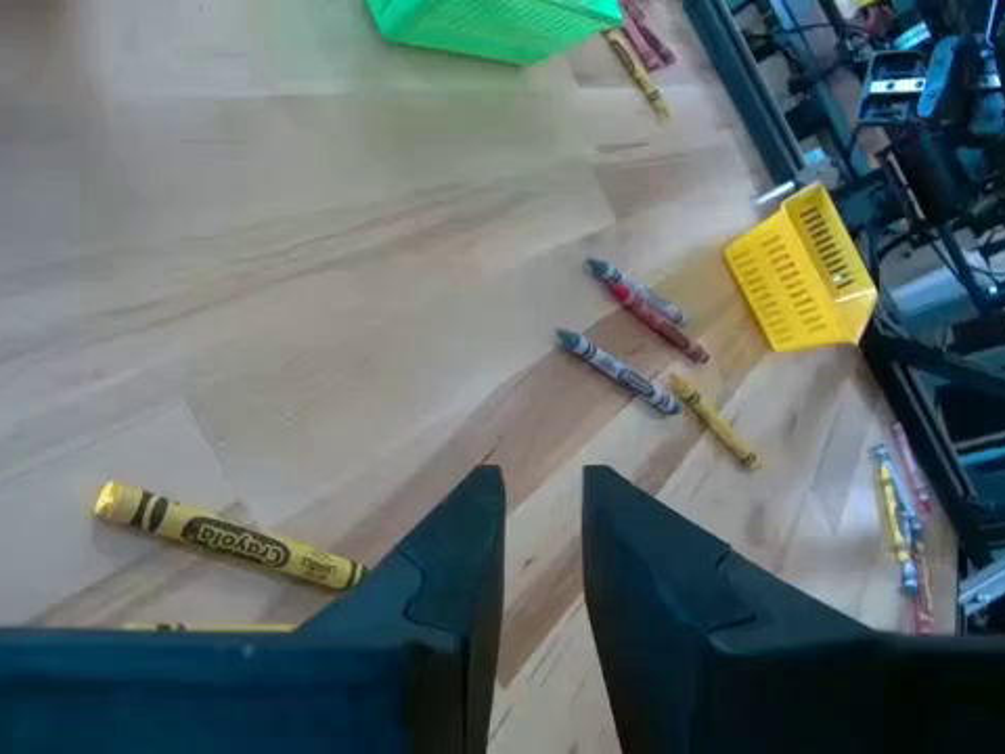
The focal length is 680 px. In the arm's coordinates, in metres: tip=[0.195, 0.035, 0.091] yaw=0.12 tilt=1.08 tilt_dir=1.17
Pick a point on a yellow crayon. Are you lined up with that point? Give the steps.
Yellow crayon: at (130, 505)
Where the gripper would land if lowered straight down: (242, 606)
Error right in the image ≈ -0.034 m
Error up in the image ≈ 0.018 m
Image right, in the arm's axes = (cos(yaw), sin(yaw)) = (cos(0.12), sin(0.12)) = (0.993, 0.120)
Image up, in the arm's axes = (-sin(yaw), cos(yaw)) = (-0.120, 0.993)
Move = error right × image right + error up × image up = -0.034 × (0.993, 0.120) + 0.018 × (-0.120, 0.993) = (-0.036, 0.014) m
New position = tip + move = (0.195, 0.035) + (-0.036, 0.014) = (0.159, 0.049) m
Distance to move = √((-0.036)² + 0.014²) = 0.039 m
Lined up (within 0.02 m)? 0.039 ≥ 0.02, so no
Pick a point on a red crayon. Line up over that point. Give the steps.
Red crayon: at (622, 294)
Where the gripper would land if lowered straight down: (242, 606)
Error right in the image ≈ 0.181 m
Error up in the image ≈ 0.191 m
Image right, in the arm's axes = (cos(yaw), sin(yaw)) = (cos(0.12), sin(0.12)) = (0.993, 0.120)
Image up, in the arm's axes = (-sin(yaw), cos(yaw)) = (-0.120, 0.993)
Move = error right × image right + error up × image up = 0.181 × (0.993, 0.120) + 0.191 × (-0.120, 0.993) = (0.157, 0.211) m
New position = tip + move = (0.195, 0.035) + (0.157, 0.211) = (0.352, 0.246) m
Distance to move = √(0.157² + 0.211²) = 0.263 m
Already lined up (within 0.02 m)? 0.263 ≥ 0.02, so no
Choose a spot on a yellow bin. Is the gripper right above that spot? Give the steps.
Yellow bin: at (796, 262)
Where the gripper would land if lowered straight down: (242, 606)
Error right in the image ≈ 0.334 m
Error up in the image ≈ 0.271 m
Image right, in the arm's axes = (cos(yaw), sin(yaw)) = (cos(0.12), sin(0.12)) = (0.993, 0.120)
Image up, in the arm's axes = (-sin(yaw), cos(yaw)) = (-0.120, 0.993)
Move = error right × image right + error up × image up = 0.334 × (0.993, 0.120) + 0.271 × (-0.120, 0.993) = (0.299, 0.309) m
New position = tip + move = (0.195, 0.035) + (0.299, 0.309) = (0.494, 0.344) m
Distance to move = √(0.299² + 0.309²) = 0.430 m
Lined up (within 0.02 m)? 0.430 ≥ 0.02, so no
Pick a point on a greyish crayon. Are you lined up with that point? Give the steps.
Greyish crayon: at (576, 344)
Where the gripper would land if lowered straight down: (242, 606)
Error right in the image ≈ 0.139 m
Error up in the image ≈ 0.139 m
Image right, in the arm's axes = (cos(yaw), sin(yaw)) = (cos(0.12), sin(0.12)) = (0.993, 0.120)
Image up, in the arm's axes = (-sin(yaw), cos(yaw)) = (-0.120, 0.993)
Move = error right × image right + error up × image up = 0.139 × (0.993, 0.120) + 0.139 × (-0.120, 0.993) = (0.121, 0.155) m
New position = tip + move = (0.195, 0.035) + (0.121, 0.155) = (0.316, 0.190) m
Distance to move = √(0.121² + 0.155²) = 0.197 m
Lined up (within 0.02 m)? 0.197 ≥ 0.02, so no
